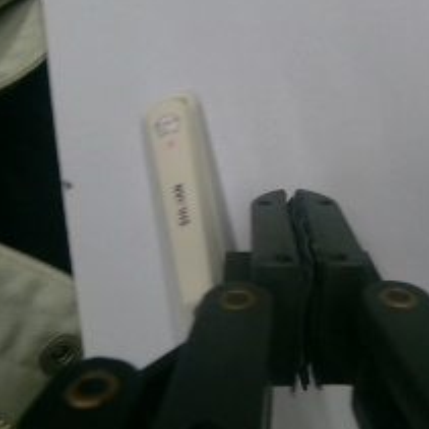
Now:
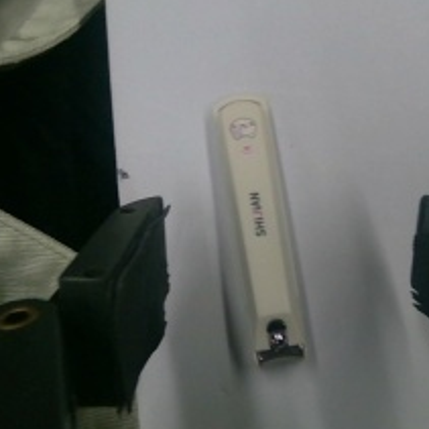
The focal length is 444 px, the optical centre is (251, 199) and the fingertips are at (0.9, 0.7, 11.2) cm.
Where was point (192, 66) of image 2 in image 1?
[124, 73]
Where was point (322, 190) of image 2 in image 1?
[247, 174]
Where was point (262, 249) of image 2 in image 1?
[185, 238]
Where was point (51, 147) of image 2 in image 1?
[32, 173]
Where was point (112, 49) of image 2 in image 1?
[52, 69]
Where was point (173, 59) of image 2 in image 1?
[108, 70]
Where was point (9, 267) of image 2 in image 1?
out of view
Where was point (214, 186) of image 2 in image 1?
[150, 182]
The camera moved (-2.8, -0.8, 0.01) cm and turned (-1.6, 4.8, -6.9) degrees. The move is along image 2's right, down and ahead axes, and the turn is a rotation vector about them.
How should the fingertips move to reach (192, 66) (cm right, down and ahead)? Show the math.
Same point in image 1: (124, 73)
Lens distortion: small
With the camera's turn undone = (124, 73) rotated by (1.6, -4.8, 6.9) degrees = (99, 39)
Shift in x = 99 - 192 = -93 px
Pixels from centre = 99 - 251 = -152 px
Depth = (focal length * move right - pixels from centre * move ahead) / shift = (444 * (-2.8) - (-152) * 0.01) / (-93) = (-1243.2 - (-1.52)) / (-93) = -1241.68 / (-93) = 13.4 cm
Right of the camera = (x - centre x) * depth / focal length = (192 - 251) * 13.4 / 444 = -1.8 cm
Down from the camera = (y - centre y) * depth / focal length = (66 - 199) * 13.4 / 444 = -4.0 cm
Offset = (right, down, depth) - fingertips = (-1.8, -4.0, 13.4) - (0.9, 0.7, 11.2) = (-2.7, -4.7, 2.2) cm
Would the fingertips close on that exact spot? no
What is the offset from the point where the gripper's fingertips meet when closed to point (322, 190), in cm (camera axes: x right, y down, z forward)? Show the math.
Same point in image 1: (247, 174)
Lens distortion: small
With the camera's turn undone = (247, 174) rotated by (1.6, -4.8, 6.9) degrees = (214, 159)
Shift in x = 214 - 322 = -108 px
Pixels from centre = 214 - 251 = -37 px
Depth = (focal length * move right - pixels from centre * move ahead) / shift = (444 * (-2.8) - (-37) * 0.01) / (-108) = (-1243.2 - (-0.37)) / (-108) = -1242.83 / (-108) = 11.5 cm
Right of the camera = (x - centre x) * depth / focal length = (322 - 251) * 11.5 / 444 = 1.8 cm
Down from the camera = (y - centre y) * depth / focal length = (190 - 199) * 11.5 / 444 = -0.2 cm
Offset = (right, down, depth) - fingertips = (1.8, -0.2, 11.5) - (0.9, 0.7, 11.2) = (0.9, -0.9, 0.3) cm
Would the fingertips close on that exact spot? maybe
